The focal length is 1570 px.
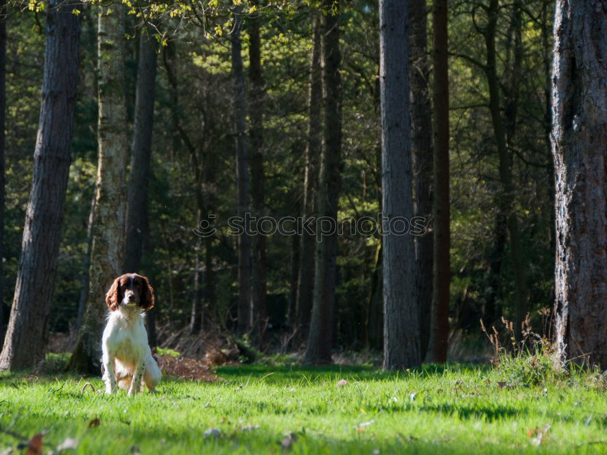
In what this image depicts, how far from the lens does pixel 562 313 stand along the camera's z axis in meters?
16.5

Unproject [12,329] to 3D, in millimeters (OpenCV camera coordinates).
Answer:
(-5105, 1796, 27535)

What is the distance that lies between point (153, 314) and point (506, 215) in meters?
10.6

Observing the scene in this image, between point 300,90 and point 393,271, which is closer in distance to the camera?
point 393,271

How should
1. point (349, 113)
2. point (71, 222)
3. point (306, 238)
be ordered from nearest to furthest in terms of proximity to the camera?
1. point (349, 113)
2. point (306, 238)
3. point (71, 222)

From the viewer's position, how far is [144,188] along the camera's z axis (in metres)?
41.5

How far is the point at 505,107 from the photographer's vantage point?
174 ft

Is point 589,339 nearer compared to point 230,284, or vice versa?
point 589,339

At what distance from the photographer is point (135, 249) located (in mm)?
41204

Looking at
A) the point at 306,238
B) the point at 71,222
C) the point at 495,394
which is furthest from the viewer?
the point at 71,222

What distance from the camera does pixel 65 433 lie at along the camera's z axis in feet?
30.4

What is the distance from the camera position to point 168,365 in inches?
1138

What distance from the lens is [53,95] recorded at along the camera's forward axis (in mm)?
27079

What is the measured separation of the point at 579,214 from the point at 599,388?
86.5 inches

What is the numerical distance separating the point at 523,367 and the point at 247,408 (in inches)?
168

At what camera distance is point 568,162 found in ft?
53.7

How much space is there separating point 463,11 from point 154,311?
13.8 m

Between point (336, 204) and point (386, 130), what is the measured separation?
55.6 ft

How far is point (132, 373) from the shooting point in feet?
57.9

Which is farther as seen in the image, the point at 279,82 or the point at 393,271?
the point at 279,82

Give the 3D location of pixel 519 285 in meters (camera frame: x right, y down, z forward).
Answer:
(6.20, 1.66, 45.07)

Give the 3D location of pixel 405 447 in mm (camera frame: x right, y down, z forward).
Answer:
(595, 1292, 9201)

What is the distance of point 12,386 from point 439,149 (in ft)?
51.7
